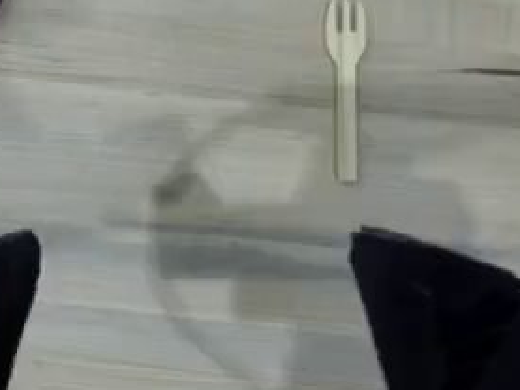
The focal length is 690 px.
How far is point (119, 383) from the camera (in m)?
0.460
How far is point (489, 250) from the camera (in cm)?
44.2
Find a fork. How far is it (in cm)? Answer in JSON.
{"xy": [346, 83], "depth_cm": 43.2}
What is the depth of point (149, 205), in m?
0.447
